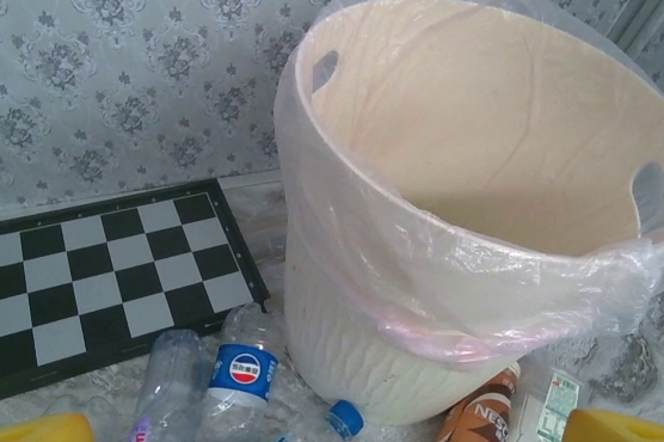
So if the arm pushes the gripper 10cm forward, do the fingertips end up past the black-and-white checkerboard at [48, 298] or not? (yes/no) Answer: No
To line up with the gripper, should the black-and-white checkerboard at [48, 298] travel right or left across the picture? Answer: right
